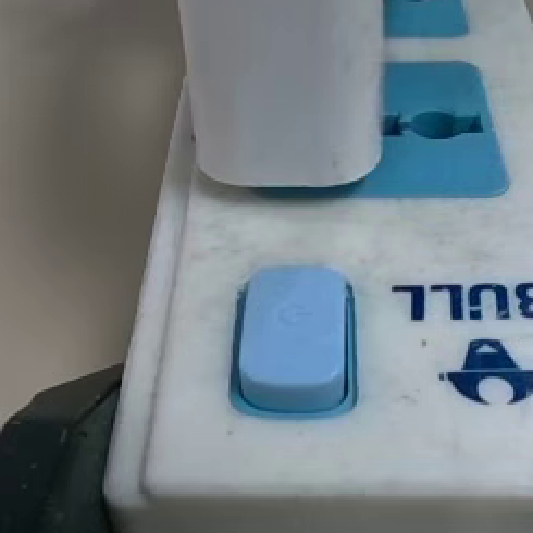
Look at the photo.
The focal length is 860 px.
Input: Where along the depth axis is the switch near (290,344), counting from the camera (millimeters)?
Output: Along the camera's viewing axis, the switch near (290,344) is 88mm out.
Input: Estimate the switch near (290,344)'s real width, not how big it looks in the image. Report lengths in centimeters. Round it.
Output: Width-wise, the switch near (290,344) comes in at 1cm.
